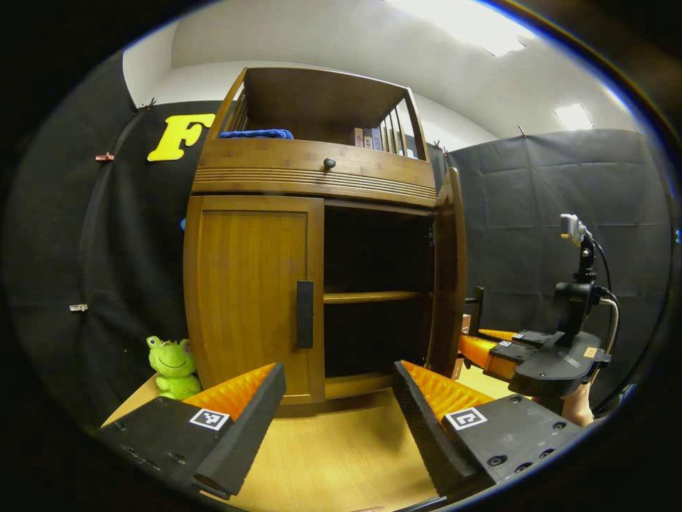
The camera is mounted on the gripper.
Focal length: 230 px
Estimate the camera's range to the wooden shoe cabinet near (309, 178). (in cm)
45 cm

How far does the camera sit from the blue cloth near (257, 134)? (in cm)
47 cm

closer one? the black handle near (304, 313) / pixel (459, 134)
the black handle near (304, 313)

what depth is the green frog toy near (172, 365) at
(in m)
0.40 m

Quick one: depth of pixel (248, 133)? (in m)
0.46 m

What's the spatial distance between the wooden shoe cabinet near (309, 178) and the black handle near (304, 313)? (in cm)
31 cm

